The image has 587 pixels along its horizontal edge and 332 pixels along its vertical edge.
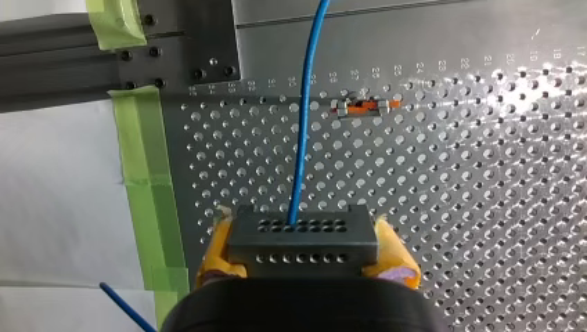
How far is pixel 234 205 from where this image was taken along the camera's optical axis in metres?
0.433

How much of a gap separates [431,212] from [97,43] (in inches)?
14.72

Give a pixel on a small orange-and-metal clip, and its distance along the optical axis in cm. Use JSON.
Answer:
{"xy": [363, 105], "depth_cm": 24.8}

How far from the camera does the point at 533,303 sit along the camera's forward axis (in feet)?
1.381

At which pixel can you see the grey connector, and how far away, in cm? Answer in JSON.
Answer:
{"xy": [344, 108], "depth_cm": 24.2}

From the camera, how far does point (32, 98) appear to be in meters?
0.438

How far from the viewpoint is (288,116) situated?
410 mm

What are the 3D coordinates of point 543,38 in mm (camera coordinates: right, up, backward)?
(221, 125, -373)

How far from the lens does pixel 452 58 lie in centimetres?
38.4

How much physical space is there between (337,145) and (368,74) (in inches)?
2.94

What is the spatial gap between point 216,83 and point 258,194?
0.118 metres

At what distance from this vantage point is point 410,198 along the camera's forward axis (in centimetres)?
41.2

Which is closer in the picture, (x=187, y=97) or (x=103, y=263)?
(x=187, y=97)

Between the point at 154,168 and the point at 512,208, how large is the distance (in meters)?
0.360

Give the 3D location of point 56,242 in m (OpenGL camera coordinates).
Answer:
(-0.266, -0.072, -0.465)

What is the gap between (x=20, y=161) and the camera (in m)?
0.450

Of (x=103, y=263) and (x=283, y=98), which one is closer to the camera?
(x=283, y=98)

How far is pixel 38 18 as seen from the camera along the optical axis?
16.32 inches

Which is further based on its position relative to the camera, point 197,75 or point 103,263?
point 103,263

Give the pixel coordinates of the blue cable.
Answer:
(302, 132)
